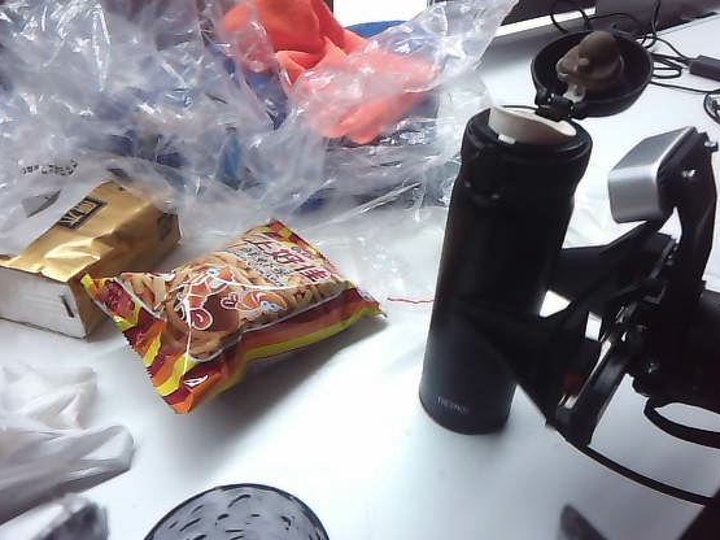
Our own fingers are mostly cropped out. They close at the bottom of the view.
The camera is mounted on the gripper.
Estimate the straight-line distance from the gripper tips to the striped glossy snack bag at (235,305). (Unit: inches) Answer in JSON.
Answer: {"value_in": 11.7}
